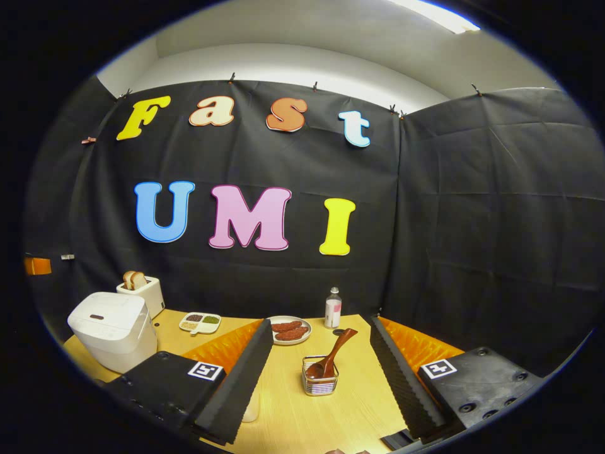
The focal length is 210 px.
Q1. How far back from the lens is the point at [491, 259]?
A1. About 0.542 metres from the camera.

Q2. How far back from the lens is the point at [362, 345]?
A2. About 0.551 metres from the camera.

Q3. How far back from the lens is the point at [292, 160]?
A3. About 0.950 metres from the camera.

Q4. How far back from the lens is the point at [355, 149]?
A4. About 1.070 metres from the camera.

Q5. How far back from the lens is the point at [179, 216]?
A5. About 0.777 metres from the camera.

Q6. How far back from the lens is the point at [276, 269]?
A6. About 0.890 metres from the camera.

